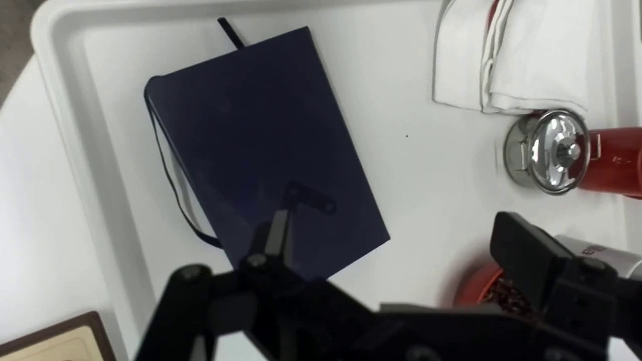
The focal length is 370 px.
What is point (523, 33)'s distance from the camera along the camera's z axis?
386 millimetres

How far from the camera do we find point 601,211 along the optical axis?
50.6 cm

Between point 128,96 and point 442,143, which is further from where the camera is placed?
point 442,143

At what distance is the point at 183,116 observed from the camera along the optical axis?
0.907 feet

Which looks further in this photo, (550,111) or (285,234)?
(550,111)

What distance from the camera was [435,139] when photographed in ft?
1.30

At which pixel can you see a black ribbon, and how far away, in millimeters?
[230,32], 301 millimeters

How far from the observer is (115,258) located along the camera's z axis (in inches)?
10.61

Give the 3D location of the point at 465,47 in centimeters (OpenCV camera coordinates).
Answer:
(15.5, -14.4, 39.5)

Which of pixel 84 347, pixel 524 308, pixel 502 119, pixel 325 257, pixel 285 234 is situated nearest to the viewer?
pixel 285 234

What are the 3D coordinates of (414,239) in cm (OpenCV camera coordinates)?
(10.0, 6.2, 39.6)

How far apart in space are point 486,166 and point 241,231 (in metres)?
0.29

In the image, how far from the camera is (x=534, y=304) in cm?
13.3

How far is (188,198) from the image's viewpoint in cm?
31.0

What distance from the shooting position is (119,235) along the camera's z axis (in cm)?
28.3

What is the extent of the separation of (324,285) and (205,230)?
0.794 ft

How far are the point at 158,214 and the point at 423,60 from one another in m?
0.29

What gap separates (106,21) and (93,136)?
3.32 inches
